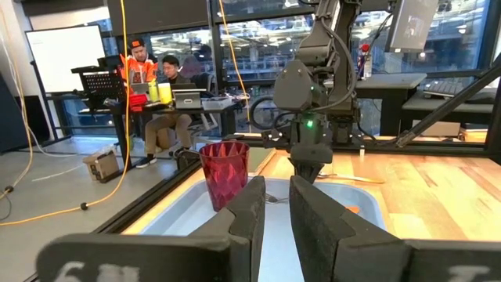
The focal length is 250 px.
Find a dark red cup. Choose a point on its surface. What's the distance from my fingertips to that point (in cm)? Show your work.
Where the fingertips would meet: at (276, 187), depth ≈ 11.0 cm
Dark red cup: at (227, 179), depth ≈ 44.0 cm
Ahead = object depth − fingertip depth = 44.0 − 11.0 = 33.0 cm
Right of the fingertips ≈ -5.4 cm
Down from the fingertips ≈ 4.4 cm
Distance = √(ahead² + right² + down²) = √(33.0² + (-5.4)² + 4.4²) = 33.7 cm
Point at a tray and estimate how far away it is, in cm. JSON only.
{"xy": [190, 211], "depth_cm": 46.0}
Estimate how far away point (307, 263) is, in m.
0.080
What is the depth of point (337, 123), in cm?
72.9
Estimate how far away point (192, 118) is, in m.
2.865
